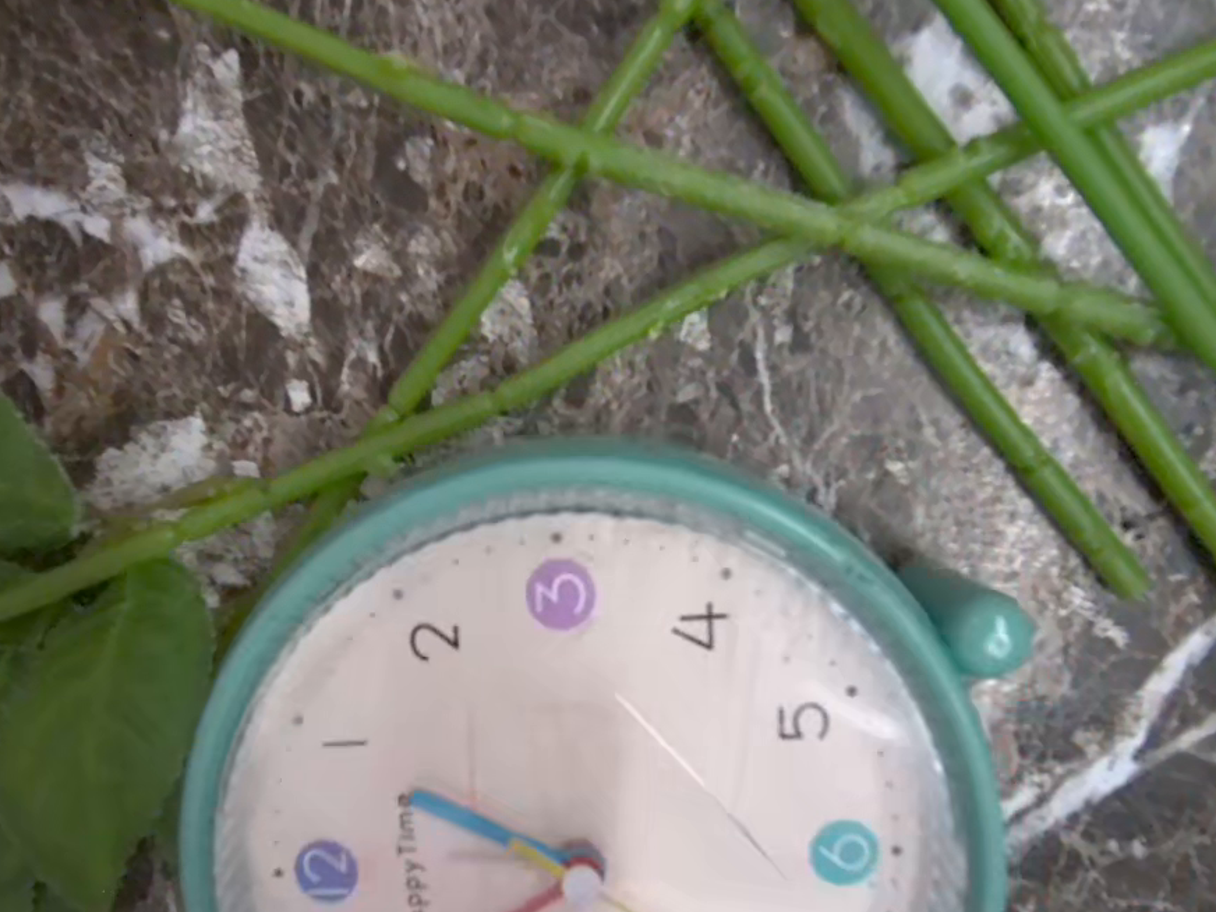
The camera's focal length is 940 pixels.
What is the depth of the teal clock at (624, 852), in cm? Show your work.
Physical span ≈ 11.7 cm
Opposite edges: (182, 821), (1004, 880)
Span in the image = √((1004 − 182)² + (880 − 821)²) = 824 px
Distance = focal length × physical span / span in the image = 940 × 11.7 / 824 = 13.3 cm
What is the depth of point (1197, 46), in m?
0.141
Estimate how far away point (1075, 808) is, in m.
0.173
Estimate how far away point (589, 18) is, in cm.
15.0
